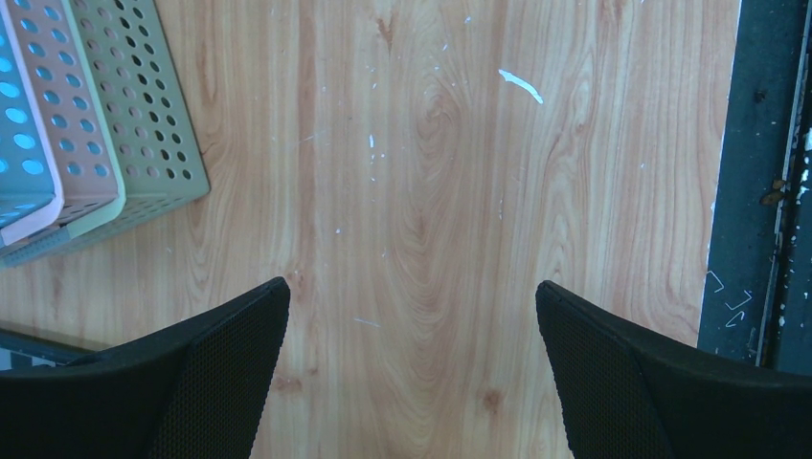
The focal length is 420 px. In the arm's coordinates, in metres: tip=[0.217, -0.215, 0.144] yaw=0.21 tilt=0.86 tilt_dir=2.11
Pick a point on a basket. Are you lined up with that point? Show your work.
Basket: at (125, 57)
Spot straight below the gripper: (485, 248)
Offset right in the image ~ -0.253 m
Offset up in the image ~ 0.132 m
Image right, in the arm's axes = (cos(yaw), sin(yaw)) = (cos(0.21), sin(0.21)) = (0.978, 0.208)
Image up, in the arm's axes = (-sin(yaw), cos(yaw)) = (-0.208, 0.978)
Move = offset right * image right + offset up * image up = -0.253 * (0.978, 0.208) + 0.132 * (-0.208, 0.978) = (-0.275, 0.076) m
Goal = tip + move = (0.217, -0.215) + (-0.275, 0.076) = (-0.058, -0.139) m
Distance to move = sqrt((-0.275)**2 + 0.076**2) = 0.285 m
Lined up (within 0.02 m)? 0.285 >= 0.02, so no
